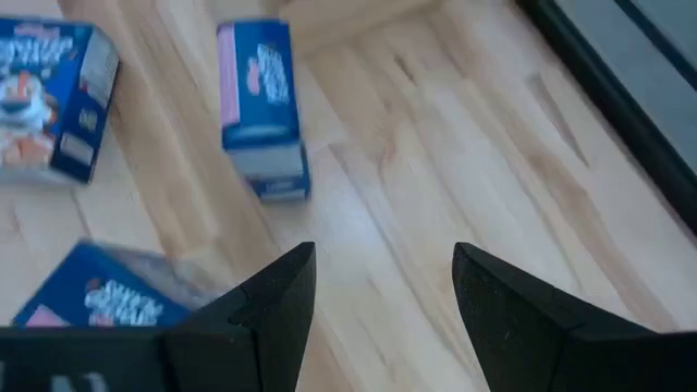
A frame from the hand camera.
[request] Fingertips to the blue box at (x=114, y=286), what's the distance in mm?
[reply] About 121 mm
